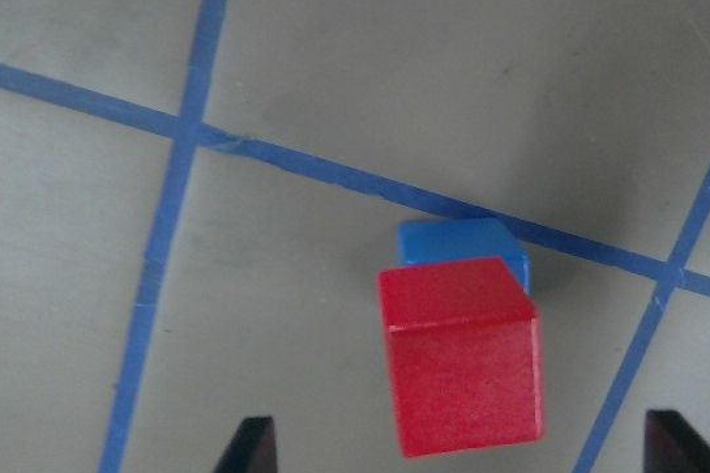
Planning a pinch grasp on the red block at (462,322): how wide is it? About 0.047 m
Hey, which is nearer the camera, the red block at (462,322) or the blue block at (427,241)? The red block
